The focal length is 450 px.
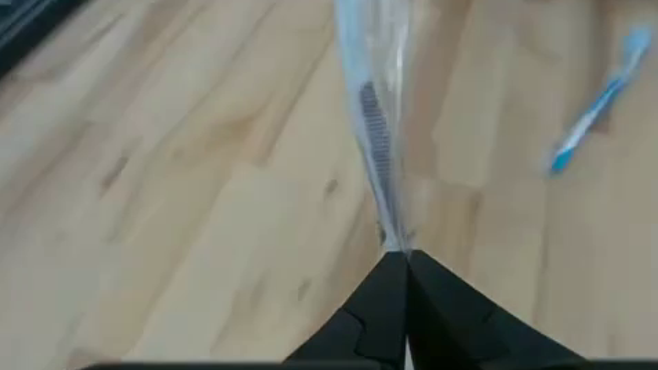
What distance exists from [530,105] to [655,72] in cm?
12.5

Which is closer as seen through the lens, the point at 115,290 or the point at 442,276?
the point at 442,276

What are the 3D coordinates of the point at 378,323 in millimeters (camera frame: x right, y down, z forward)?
(8, 21, 68)

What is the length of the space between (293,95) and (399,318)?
314mm

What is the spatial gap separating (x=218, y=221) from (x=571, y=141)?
0.859 feet

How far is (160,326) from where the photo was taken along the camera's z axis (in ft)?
0.885

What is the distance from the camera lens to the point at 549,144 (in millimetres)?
327

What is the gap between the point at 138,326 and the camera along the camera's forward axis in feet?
0.888

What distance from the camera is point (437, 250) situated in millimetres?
285

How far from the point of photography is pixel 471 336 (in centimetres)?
6.3

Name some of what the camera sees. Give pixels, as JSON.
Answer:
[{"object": "wrapped toothbrush", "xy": [374, 130]}]

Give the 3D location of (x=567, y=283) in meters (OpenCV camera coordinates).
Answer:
(0.150, 0.062, 0.267)

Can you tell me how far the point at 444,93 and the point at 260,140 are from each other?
153 mm

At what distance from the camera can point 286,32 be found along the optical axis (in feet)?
1.347

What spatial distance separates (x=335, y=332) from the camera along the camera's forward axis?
6.5cm

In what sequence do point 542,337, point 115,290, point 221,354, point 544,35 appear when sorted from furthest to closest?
point 544,35 > point 115,290 > point 221,354 > point 542,337

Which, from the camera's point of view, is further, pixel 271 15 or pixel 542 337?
pixel 271 15

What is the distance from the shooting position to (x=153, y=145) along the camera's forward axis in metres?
0.346
